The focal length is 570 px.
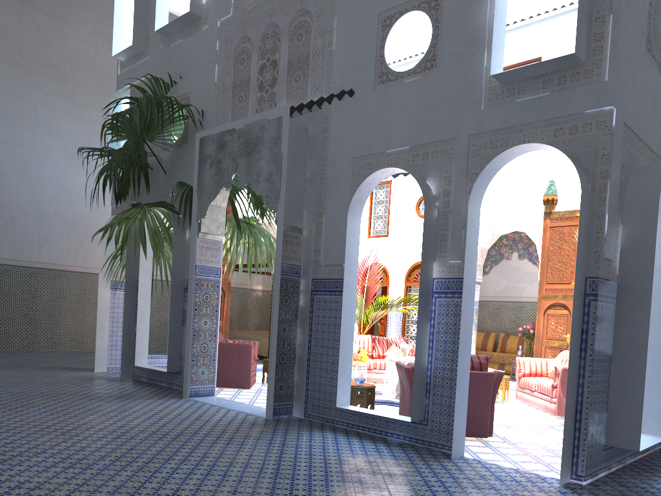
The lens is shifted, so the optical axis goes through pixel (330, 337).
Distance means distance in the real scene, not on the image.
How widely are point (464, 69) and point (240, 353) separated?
156 inches

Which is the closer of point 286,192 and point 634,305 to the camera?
point 634,305

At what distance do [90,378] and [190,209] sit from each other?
2.18 metres

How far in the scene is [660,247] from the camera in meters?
3.64

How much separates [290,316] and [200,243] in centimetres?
125

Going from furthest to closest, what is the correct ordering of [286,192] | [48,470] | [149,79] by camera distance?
1. [149,79]
2. [286,192]
3. [48,470]

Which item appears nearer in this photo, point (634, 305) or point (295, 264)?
point (634, 305)

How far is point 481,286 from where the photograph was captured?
11.1 metres

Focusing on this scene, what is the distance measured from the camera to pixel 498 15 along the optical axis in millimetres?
3288

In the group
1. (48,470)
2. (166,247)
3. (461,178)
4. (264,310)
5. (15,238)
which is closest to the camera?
(48,470)

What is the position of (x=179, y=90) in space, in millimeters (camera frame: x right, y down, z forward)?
(-1556, -2533, 5811)

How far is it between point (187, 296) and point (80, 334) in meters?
4.65

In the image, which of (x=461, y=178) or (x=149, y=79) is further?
(x=149, y=79)

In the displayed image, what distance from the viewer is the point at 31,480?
253 centimetres

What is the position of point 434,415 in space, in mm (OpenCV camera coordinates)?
(671, 507, 3665)

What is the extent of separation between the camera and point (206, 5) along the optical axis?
18.1 feet

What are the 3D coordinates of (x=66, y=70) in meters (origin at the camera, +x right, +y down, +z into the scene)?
(-4.19, -4.23, 8.96)

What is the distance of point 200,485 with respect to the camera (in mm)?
2610

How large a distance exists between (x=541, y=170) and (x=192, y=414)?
6111 mm

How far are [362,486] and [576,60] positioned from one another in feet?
8.23

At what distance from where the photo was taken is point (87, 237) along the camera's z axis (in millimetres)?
9380

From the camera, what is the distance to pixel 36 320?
8889mm

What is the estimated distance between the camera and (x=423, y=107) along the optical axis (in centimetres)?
375
